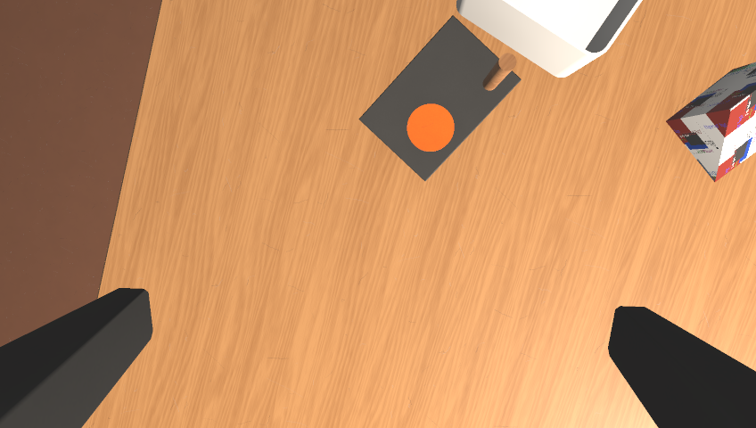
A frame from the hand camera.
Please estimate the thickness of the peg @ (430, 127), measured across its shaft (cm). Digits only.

2.8

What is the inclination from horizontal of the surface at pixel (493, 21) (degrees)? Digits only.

90

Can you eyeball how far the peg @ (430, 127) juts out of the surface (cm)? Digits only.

0.7

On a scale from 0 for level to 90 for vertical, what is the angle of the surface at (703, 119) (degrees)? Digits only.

90

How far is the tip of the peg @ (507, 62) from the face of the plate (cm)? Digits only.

6.2

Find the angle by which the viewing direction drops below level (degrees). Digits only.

83

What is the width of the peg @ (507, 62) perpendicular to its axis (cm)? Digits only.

0.8

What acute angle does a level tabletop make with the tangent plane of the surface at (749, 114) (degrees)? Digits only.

54

